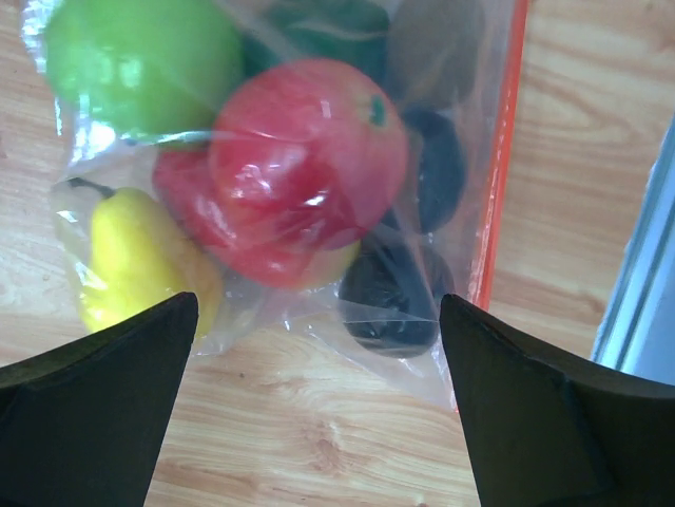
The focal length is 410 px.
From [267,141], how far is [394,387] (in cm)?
19.5

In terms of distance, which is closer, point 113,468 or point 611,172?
point 113,468

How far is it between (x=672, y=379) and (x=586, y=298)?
83 mm

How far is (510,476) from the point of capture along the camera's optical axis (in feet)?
0.300

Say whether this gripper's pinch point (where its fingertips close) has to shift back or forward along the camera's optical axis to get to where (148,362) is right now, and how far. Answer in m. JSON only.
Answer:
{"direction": "back", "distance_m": 0.037}

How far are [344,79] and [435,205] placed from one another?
121 mm

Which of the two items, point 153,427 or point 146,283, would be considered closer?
point 153,427

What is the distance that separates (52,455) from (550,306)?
0.898 ft

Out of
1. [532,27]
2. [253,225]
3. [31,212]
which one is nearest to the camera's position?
[253,225]

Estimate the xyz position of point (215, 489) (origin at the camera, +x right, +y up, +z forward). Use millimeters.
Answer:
(-85, -172, 293)

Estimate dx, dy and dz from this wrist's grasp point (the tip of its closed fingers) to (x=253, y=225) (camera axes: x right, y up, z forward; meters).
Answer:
(-0.026, 0.030, 0.016)

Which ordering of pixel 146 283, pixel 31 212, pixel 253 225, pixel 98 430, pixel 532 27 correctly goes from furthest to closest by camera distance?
pixel 31 212 > pixel 532 27 > pixel 146 283 > pixel 253 225 > pixel 98 430

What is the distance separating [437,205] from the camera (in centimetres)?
25.8

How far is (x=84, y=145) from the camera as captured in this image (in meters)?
0.261

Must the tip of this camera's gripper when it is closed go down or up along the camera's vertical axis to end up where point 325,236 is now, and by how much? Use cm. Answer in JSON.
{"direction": "up", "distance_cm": 2.5}

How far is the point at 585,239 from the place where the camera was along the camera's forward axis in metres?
0.261

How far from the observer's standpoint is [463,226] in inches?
10.32

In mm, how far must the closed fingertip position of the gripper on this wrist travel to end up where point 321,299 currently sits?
121

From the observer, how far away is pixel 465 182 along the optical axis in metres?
0.258

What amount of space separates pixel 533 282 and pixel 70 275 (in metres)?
0.308

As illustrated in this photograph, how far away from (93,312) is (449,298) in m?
0.165

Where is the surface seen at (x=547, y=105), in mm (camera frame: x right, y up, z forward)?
(132, 90, 251)

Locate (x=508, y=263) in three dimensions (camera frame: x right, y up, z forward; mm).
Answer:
(113, -8, 265)

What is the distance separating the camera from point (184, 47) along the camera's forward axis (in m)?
0.162

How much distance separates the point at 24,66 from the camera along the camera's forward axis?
10.08 inches

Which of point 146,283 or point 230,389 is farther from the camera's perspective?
point 230,389

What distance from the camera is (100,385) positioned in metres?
0.089
